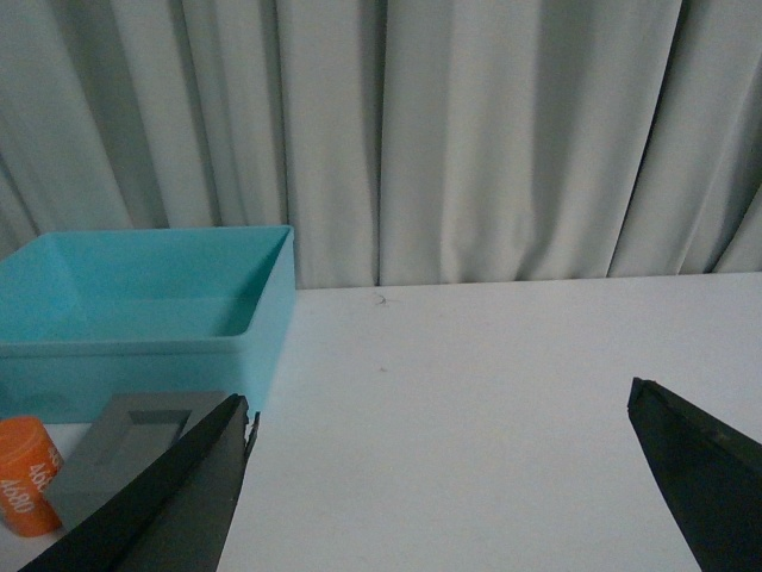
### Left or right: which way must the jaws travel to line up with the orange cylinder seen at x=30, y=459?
left

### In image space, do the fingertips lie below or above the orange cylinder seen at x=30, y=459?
above

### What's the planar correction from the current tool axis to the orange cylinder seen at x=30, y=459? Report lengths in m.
0.254 to the left, 0.196 down

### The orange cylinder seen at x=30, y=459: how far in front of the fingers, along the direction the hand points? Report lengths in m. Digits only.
0.149

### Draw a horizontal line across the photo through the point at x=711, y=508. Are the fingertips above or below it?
above

